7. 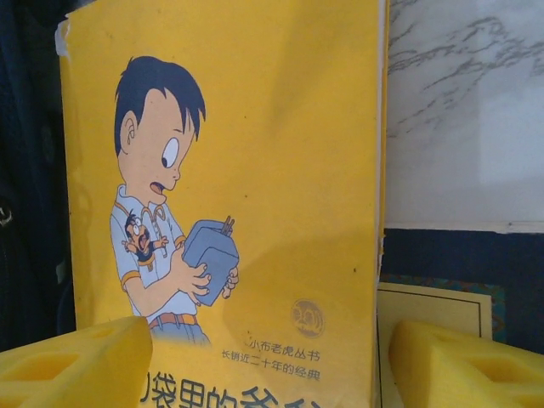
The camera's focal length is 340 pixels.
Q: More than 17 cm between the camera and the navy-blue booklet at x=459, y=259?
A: no
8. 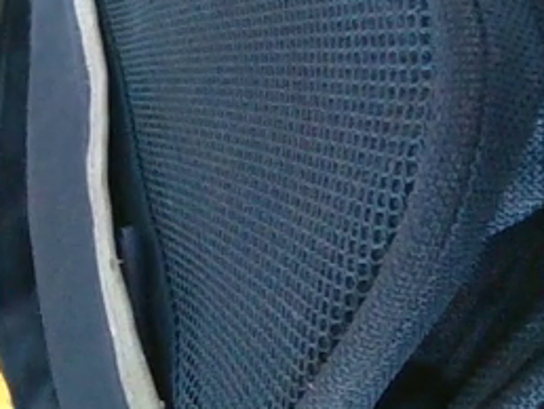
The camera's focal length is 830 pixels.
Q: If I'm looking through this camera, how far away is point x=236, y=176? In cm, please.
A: 12.2 cm
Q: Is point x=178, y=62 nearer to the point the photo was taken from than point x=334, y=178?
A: no
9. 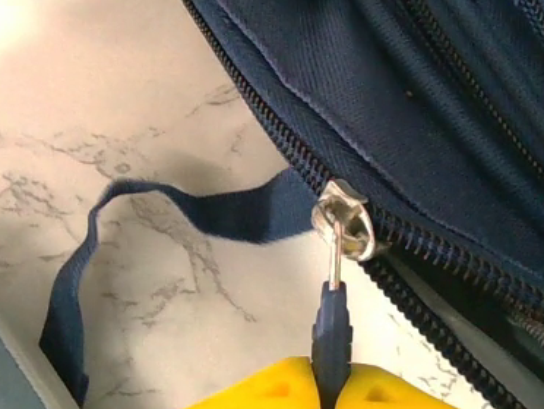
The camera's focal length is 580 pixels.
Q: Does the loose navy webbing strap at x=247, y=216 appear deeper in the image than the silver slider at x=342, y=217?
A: yes
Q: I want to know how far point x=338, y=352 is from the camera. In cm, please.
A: 8.7 cm
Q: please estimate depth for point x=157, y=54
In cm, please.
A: 21.7 cm
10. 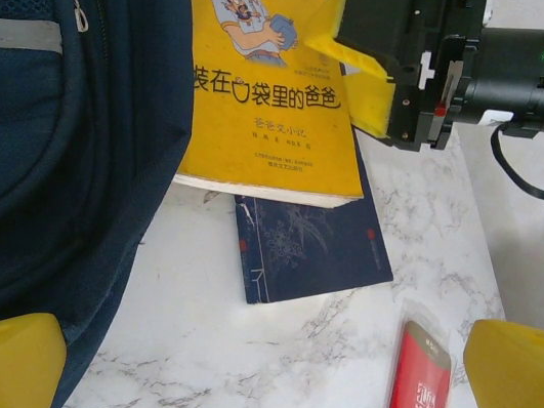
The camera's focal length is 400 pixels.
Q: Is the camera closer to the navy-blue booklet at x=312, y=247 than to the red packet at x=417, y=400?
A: yes
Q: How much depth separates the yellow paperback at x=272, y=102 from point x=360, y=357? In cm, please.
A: 4.8 cm
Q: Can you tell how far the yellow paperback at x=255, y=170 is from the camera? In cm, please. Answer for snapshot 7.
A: 9.6 cm
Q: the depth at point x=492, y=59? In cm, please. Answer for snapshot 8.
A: 8.8 cm
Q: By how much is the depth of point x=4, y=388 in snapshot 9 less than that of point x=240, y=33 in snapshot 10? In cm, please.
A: 8.2 cm
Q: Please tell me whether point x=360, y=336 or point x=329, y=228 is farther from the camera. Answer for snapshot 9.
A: point x=360, y=336
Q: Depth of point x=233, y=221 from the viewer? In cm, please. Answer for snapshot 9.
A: 19.2 cm
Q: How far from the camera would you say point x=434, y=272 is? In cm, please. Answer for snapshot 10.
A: 40.5 cm
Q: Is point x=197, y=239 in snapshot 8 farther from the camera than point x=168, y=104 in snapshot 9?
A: no
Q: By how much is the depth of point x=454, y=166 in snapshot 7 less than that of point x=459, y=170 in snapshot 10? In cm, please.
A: 42.3 cm
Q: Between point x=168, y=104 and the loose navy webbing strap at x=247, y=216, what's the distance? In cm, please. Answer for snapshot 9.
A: 5.3 cm
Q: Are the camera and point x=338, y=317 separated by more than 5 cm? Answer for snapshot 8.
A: yes
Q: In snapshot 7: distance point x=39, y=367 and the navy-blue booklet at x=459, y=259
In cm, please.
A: 10.1 cm
